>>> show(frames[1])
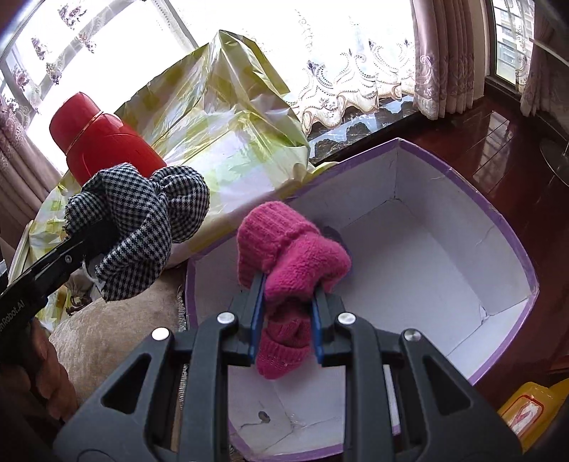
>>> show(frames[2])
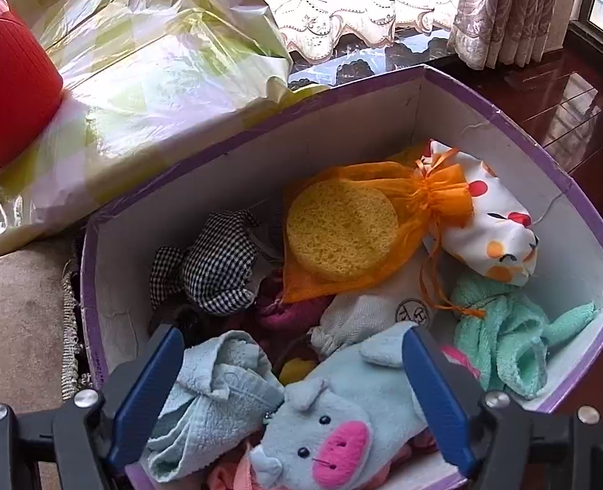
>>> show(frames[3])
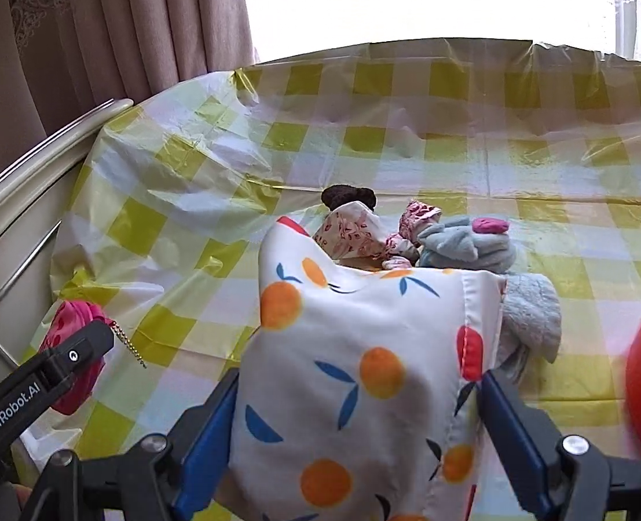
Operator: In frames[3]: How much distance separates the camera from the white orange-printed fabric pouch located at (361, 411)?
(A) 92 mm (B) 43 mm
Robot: (A) 92 mm
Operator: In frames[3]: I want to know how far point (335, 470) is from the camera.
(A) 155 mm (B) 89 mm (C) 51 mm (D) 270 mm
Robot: (B) 89 mm
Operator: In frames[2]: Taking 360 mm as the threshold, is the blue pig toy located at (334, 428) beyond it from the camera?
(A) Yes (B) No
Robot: (B) No
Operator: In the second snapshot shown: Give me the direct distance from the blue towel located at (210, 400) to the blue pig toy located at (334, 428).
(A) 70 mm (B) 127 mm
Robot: (A) 70 mm
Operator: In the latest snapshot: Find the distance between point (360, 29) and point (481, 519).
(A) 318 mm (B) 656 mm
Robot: (B) 656 mm
